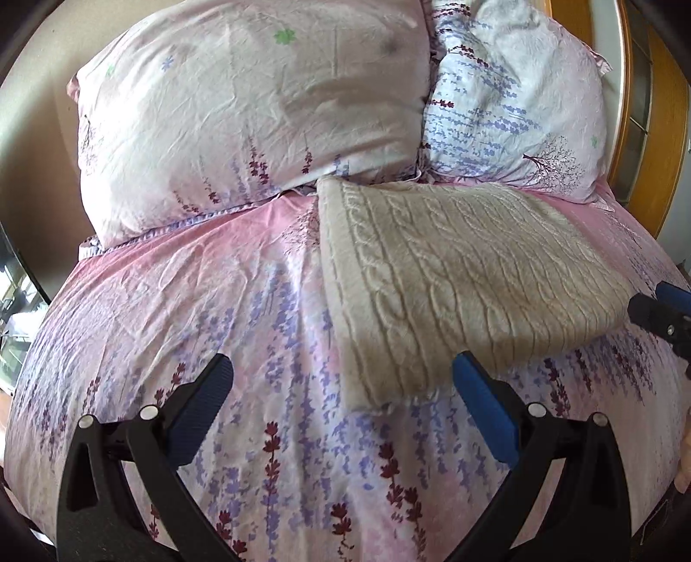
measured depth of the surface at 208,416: 8.2 cm
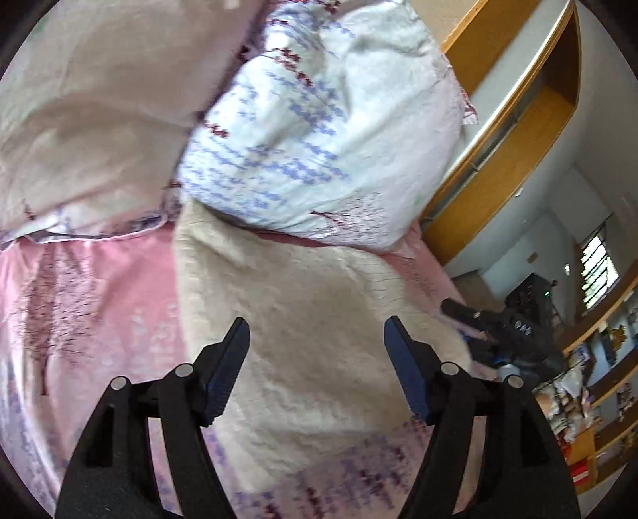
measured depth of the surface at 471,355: 25.0 cm
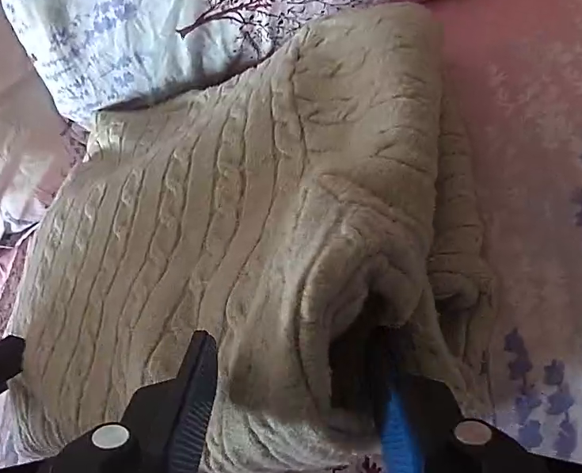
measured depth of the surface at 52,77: 32.2 cm
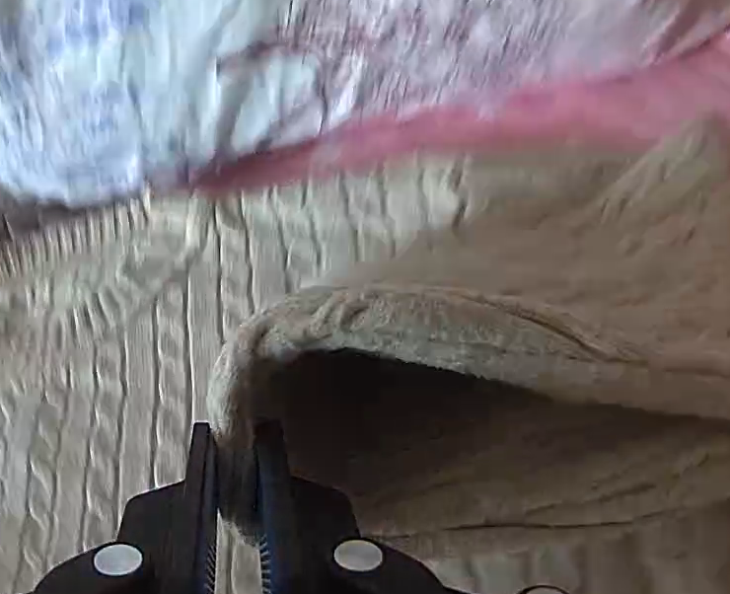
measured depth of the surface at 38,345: 24.9 cm
